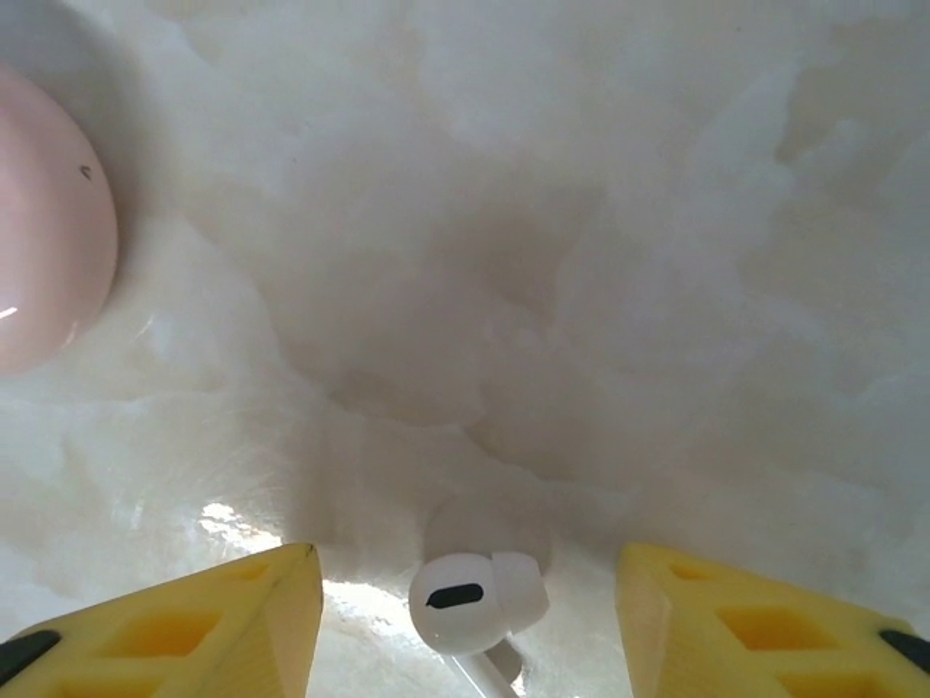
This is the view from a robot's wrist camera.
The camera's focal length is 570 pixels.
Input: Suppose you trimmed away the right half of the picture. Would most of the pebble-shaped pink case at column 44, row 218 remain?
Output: Yes
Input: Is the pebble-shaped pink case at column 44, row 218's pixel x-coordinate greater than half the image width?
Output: No
